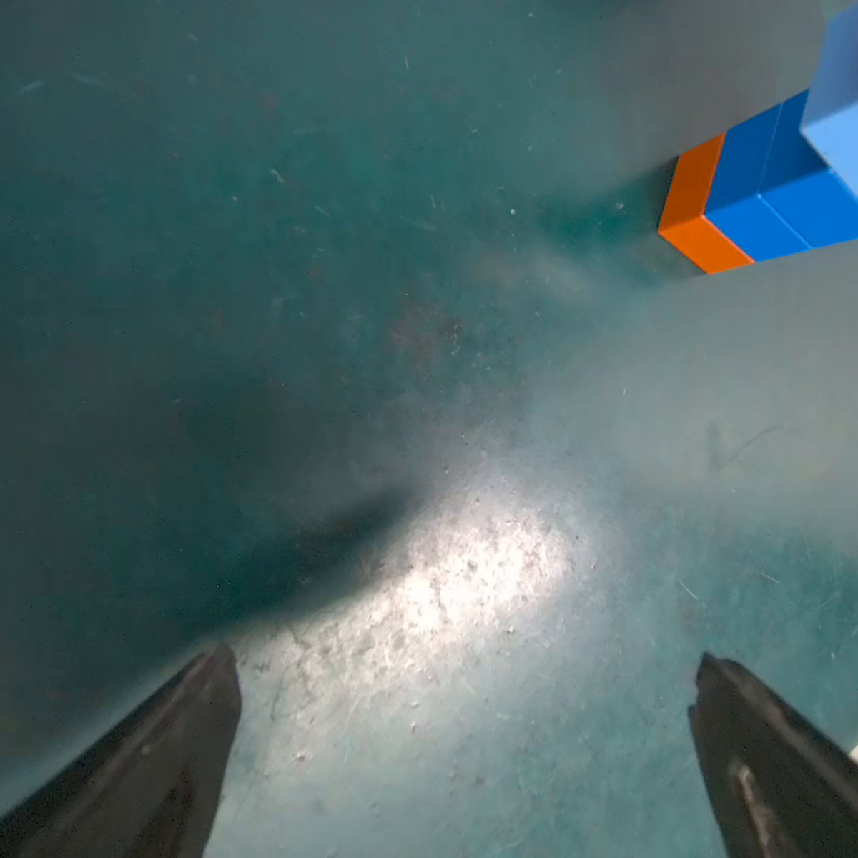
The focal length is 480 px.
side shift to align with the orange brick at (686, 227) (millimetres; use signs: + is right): 74
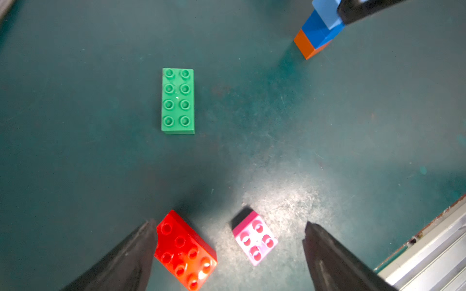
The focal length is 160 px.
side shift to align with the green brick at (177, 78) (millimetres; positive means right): -56
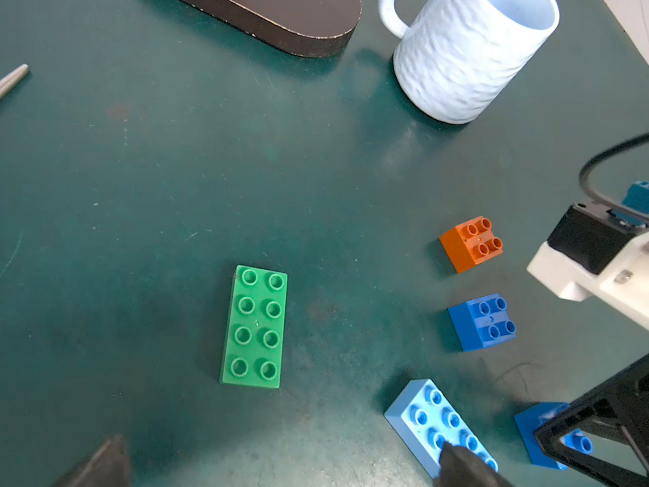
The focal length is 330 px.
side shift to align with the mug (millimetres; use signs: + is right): 143
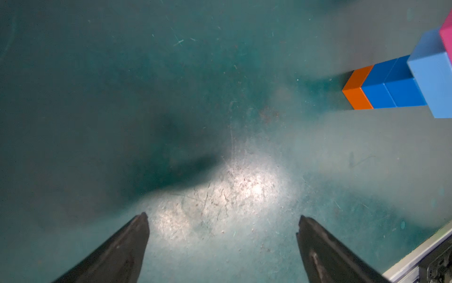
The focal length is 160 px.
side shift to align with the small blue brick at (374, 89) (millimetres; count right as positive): 141
